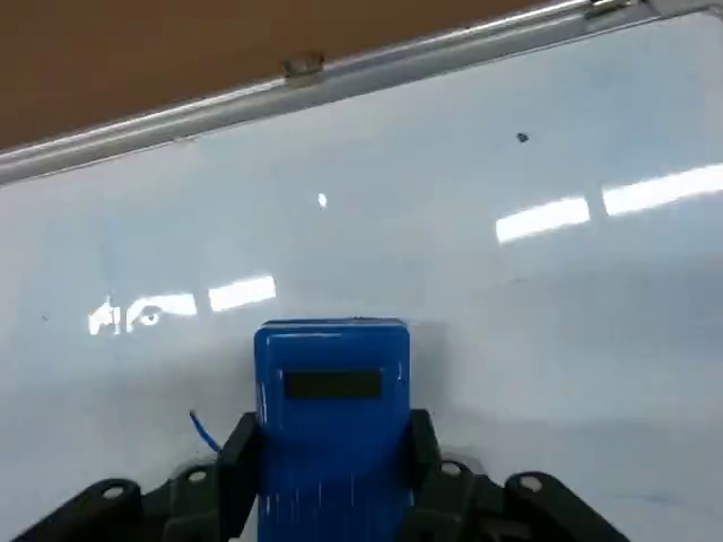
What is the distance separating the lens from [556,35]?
168 millimetres

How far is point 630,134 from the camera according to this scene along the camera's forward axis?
0.527 ft

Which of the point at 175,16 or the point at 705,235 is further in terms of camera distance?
the point at 175,16

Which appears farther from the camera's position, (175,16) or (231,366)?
(175,16)

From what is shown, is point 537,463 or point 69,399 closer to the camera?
point 537,463

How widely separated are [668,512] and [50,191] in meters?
0.287

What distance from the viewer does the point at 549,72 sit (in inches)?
6.60

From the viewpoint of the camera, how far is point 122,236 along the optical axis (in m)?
0.197

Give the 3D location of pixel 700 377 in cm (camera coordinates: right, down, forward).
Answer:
(11.8, 3.7, 15.1)

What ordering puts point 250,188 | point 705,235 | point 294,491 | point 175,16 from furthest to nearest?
point 175,16 → point 250,188 → point 705,235 → point 294,491

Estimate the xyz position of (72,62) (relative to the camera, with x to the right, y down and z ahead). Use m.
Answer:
(-0.147, -0.107, 0.220)

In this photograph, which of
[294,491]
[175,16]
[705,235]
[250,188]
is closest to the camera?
[294,491]

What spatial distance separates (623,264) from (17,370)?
0.265 m

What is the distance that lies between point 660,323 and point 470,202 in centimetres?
8.0

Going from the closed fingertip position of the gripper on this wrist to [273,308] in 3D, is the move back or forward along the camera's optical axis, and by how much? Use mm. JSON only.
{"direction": "forward", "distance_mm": 26}

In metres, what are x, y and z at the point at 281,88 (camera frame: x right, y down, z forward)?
(-0.035, -0.079, 0.186)

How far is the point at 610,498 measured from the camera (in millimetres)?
154

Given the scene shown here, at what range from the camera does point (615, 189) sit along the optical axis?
16.0 centimetres

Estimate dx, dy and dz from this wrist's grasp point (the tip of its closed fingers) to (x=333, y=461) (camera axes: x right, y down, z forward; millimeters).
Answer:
(0, 3, -22)

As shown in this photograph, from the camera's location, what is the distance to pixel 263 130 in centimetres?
18.8

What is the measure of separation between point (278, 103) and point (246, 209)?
48 millimetres

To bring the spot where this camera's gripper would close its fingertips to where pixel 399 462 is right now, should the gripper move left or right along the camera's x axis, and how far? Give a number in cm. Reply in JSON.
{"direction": "right", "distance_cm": 2.0}

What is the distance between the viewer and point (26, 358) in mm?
202

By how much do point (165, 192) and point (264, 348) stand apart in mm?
103

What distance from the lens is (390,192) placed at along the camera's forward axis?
0.176 m

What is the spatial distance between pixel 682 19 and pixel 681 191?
2.50 inches

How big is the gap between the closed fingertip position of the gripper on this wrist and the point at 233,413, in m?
0.053
